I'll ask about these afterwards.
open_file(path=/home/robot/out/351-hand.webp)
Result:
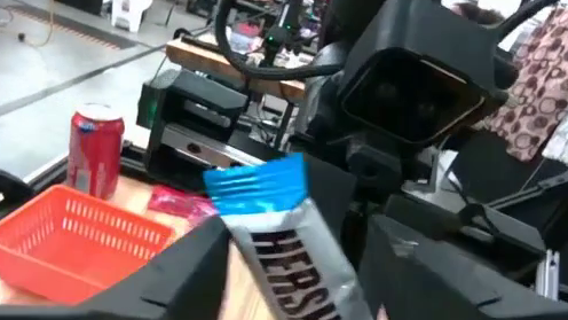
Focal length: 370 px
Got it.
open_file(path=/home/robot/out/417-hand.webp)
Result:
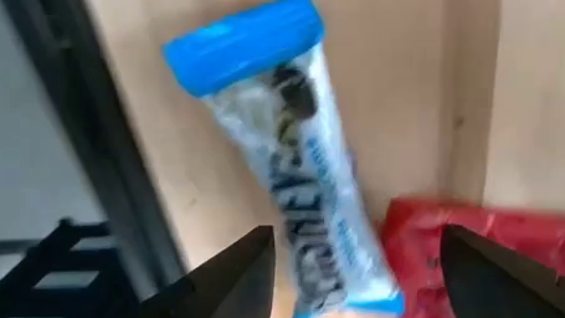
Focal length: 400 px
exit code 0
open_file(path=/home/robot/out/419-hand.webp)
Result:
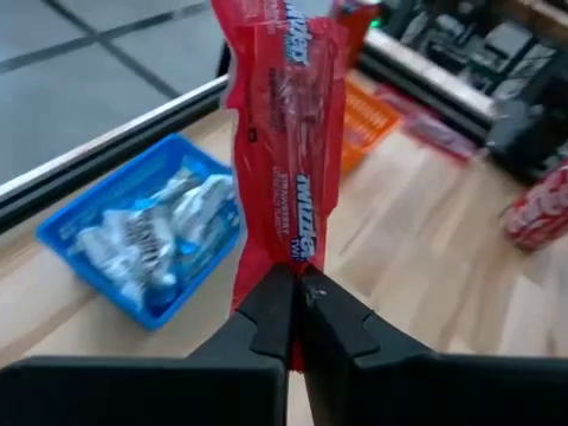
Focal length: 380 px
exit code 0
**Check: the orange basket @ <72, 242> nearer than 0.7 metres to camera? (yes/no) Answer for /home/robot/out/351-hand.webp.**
Yes

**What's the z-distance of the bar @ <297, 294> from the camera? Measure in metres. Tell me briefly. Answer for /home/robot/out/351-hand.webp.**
Looks like 0.09 metres.

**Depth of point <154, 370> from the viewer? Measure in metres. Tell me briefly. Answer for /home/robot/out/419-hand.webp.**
0.03 metres or so.

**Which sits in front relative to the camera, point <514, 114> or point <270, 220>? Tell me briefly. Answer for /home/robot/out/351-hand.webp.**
Going with point <270, 220>.

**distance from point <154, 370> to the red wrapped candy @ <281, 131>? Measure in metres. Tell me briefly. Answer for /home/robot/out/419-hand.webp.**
approx 0.08 metres

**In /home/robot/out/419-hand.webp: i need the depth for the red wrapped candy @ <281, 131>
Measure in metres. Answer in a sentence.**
Its depth is about 0.10 metres.

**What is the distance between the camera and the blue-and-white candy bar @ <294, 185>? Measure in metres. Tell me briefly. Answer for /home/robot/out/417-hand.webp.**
Around 0.10 metres.

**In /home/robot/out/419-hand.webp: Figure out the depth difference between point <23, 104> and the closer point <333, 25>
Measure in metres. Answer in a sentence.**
That's about 1.37 metres.

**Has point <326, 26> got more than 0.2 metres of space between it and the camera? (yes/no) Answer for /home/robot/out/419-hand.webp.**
No

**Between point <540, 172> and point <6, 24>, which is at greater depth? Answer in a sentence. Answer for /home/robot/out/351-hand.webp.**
It would be point <6, 24>.

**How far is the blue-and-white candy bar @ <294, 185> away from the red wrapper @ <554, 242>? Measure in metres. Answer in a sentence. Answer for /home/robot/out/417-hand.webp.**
The distance is about 0.08 metres.

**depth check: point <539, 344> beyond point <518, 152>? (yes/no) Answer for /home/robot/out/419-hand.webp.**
No

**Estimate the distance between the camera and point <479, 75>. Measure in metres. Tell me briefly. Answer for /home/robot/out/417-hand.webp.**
Close to 0.09 metres.

